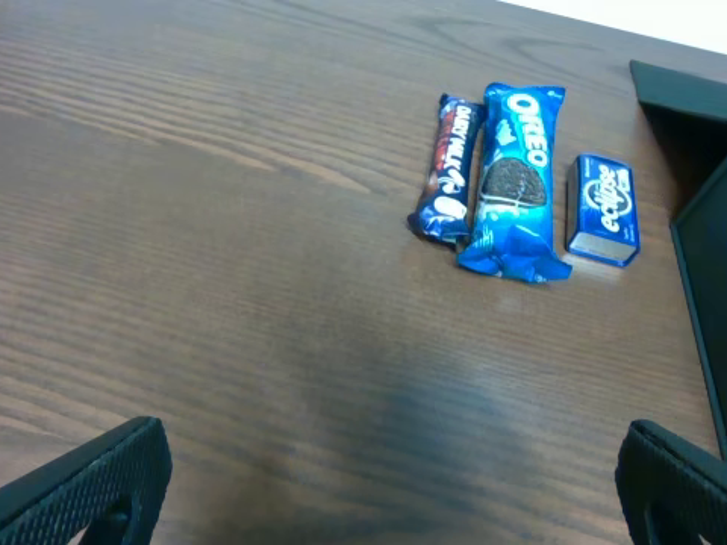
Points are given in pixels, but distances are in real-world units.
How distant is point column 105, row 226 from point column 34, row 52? 18.9 centimeters
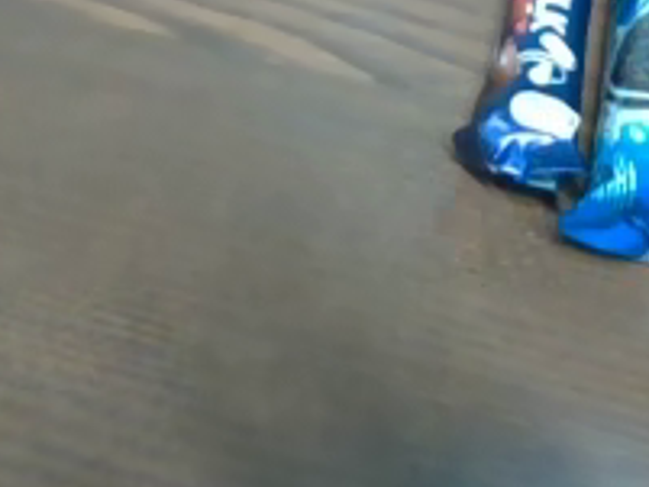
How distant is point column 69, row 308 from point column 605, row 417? 13.0 centimeters
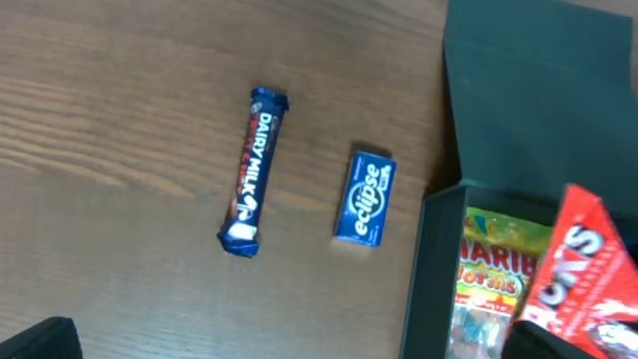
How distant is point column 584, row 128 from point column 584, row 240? 18.9 centimeters
